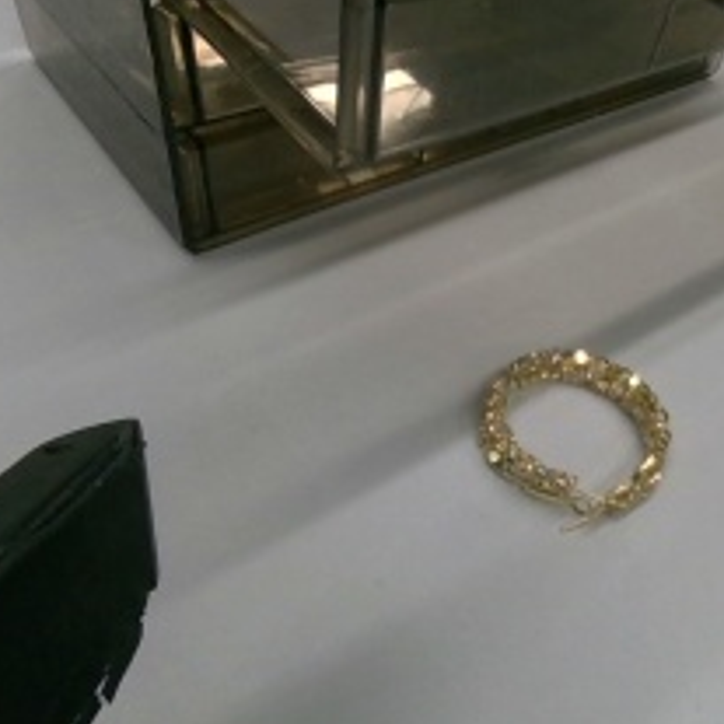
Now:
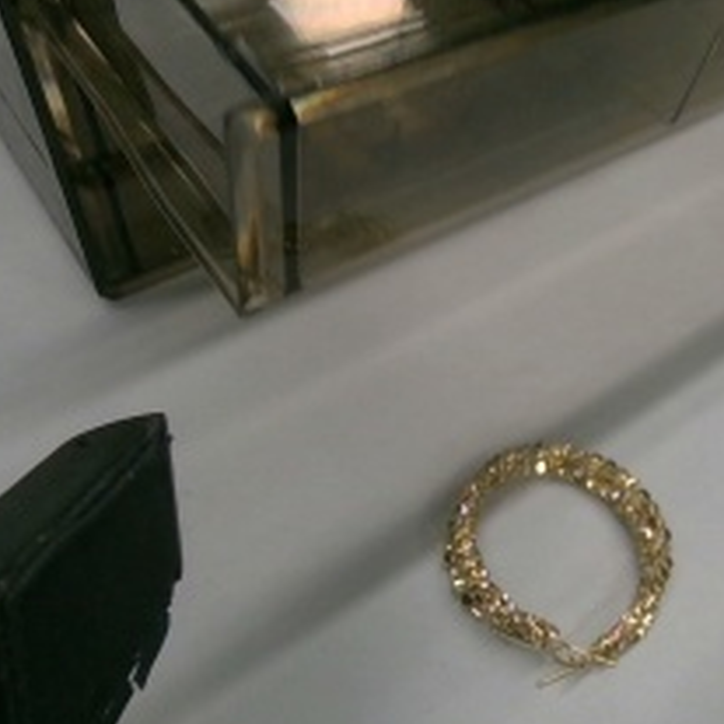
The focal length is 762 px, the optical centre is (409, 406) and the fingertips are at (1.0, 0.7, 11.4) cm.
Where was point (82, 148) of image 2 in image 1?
[184, 115]
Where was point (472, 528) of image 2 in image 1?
[501, 412]
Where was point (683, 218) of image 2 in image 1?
[669, 198]
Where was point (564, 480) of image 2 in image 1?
[578, 383]
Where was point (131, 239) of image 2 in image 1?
[213, 204]
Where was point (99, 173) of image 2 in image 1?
[194, 139]
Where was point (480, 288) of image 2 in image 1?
[501, 246]
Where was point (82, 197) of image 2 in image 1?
[181, 157]
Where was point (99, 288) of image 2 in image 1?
[185, 244]
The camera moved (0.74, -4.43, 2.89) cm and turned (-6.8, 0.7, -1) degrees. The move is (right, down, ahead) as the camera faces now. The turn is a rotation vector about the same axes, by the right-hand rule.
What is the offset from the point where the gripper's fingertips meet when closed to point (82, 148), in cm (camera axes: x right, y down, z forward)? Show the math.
In image 1: (184, 115)
Lens distortion: small
Without the rotation = (184, 115) rotated by (6.8, -0.7, 1) degrees = (167, 0)
Disparity in y = 0 − 148 = -148 px
Pixels from centre = 0 − 406 = -406 px
Depth = (focal length × move down − pixels from centre × move ahead) ÷ disparity = (762 × (-4.43) − (-406) × 2.89) ÷ (-148) = (-3375.66 − (-1173.34)) ÷ (-148) = -2202.32 ÷ (-148) = 14.9 cm
Right of the camera = (x − centre x) × depth ÷ focal length = (82 − 409) × 14.9 ÷ 762 = -6.4 cm
Down from the camera = (y − centre y) × depth ÷ focal length = (148 − 406) × 14.9 ÷ 762 = -5.0 cm
Offset = (right, down, depth) − fingertips = (-6.4, -5.0, 14.9) − (1.0, 0.7, 11.4) = (-7.4, -5.7, 3.5) cm
If I closed now, would that point be between the fingertips? no
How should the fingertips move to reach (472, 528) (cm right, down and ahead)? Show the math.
In image 1: (501, 412)
Lens distortion: small
Without the rotation = (501, 412) rotated by (6.8, -0.7, 1) degrees = (493, 323)
Disparity in y = 323 − 528 = -205 px
Pixels from centre = 323 − 406 = -83 px
Depth = (focal length × move down − pixels from centre × move ahead) ÷ disparity = (762 × (-4.43) − (-83) × 2.89) ÷ (-205) = (-3375.66 − (-239.87)) ÷ (-205) = -3135.79 ÷ (-205) = 15.3 cm
Right of the camera = (x − centre x) × depth ÷ focal length = (472 − 409) × 15.3 ÷ 762 = 1.3 cm
Down from the camera = (y − centre y) × depth ÷ focal length = (528 − 406) × 15.3 ÷ 762 = 2.4 cm
Offset = (right, down, depth) − fingertips = (1.3, 2.4, 15.3) − (1.0, 0.7, 11.4) = (0.3, 1.7, 3.9) cm
If I closed now, would that point be between the fingertips? no
